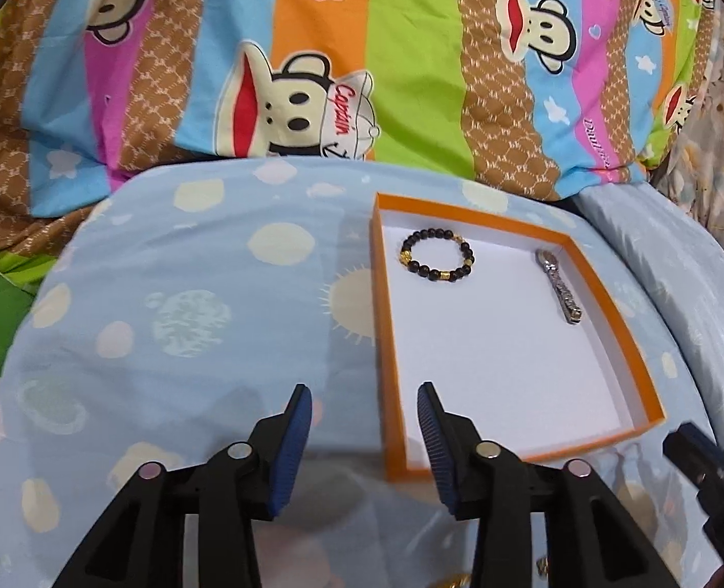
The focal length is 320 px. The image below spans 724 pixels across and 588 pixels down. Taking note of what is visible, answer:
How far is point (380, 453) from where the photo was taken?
0.140 meters

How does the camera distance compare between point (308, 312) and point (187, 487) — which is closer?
point (187, 487)

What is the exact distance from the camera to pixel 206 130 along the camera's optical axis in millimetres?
334

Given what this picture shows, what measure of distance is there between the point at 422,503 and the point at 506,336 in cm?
12.9

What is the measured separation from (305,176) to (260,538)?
0.303 m

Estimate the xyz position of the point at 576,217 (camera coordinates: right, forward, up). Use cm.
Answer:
(33.0, 39.4, 12.2)

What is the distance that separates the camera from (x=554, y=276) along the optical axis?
0.258 meters

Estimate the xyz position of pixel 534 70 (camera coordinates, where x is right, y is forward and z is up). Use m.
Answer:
(0.308, 0.395, 0.408)

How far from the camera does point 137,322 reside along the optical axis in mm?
163

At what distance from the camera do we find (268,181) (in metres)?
0.286

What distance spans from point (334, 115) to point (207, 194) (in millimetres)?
196

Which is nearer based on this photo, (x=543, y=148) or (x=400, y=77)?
(x=400, y=77)

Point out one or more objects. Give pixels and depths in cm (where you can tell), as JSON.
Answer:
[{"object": "silver watch", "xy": [560, 289], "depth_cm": 24.4}, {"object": "striped cartoon monkey quilt", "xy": [363, 79], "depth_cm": 34.7}, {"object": "orange tray", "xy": [639, 365]}]

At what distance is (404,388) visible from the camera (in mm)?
166

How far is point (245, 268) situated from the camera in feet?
0.681

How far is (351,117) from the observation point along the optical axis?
374 millimetres

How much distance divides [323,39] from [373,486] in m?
0.473

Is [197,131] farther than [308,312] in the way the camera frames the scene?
Yes
